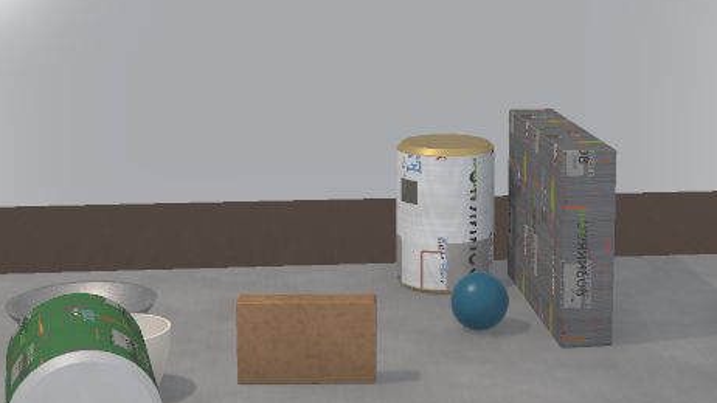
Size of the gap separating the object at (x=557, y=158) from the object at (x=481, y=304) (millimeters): 26
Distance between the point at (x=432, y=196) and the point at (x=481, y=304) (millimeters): 117
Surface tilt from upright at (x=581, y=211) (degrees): 0
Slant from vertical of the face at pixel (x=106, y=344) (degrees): 71
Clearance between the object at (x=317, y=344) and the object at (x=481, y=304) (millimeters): 90
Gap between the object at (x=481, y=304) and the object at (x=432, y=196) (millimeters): 61
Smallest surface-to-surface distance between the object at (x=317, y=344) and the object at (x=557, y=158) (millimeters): 127
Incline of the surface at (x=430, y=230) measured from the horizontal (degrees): 90
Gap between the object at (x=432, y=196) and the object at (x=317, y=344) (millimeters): 171
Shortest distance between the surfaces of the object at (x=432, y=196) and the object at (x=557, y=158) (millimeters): 14
